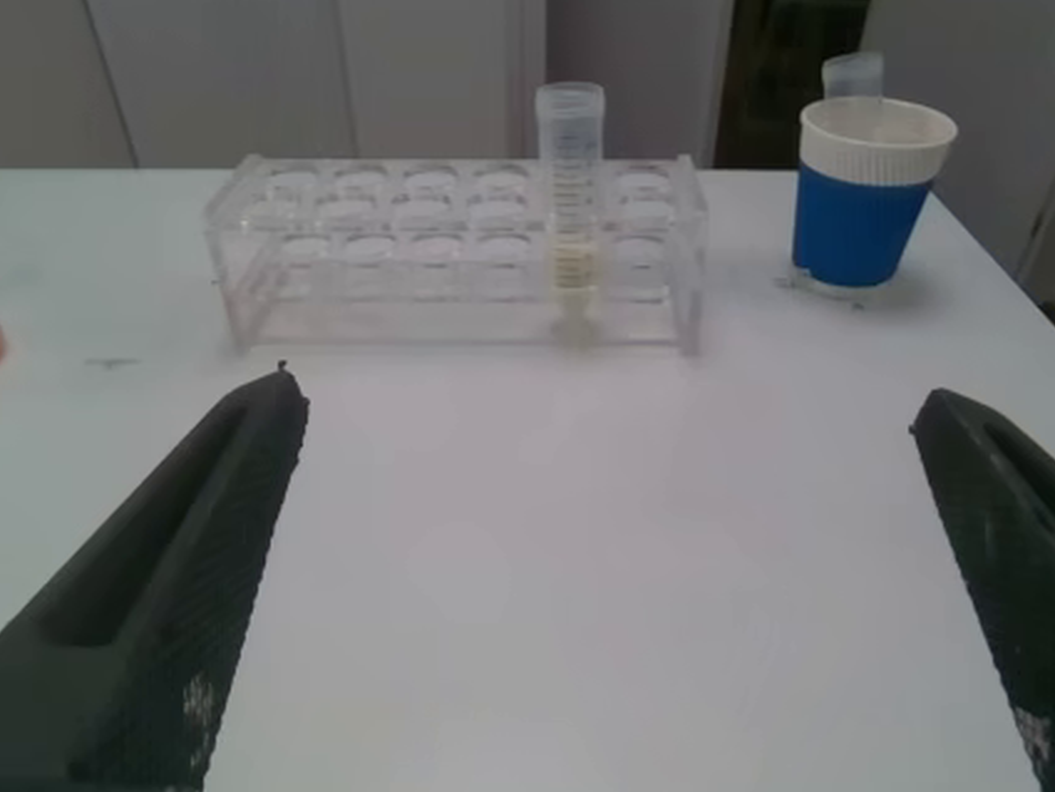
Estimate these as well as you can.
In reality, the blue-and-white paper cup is 6.4 centimeters wide.
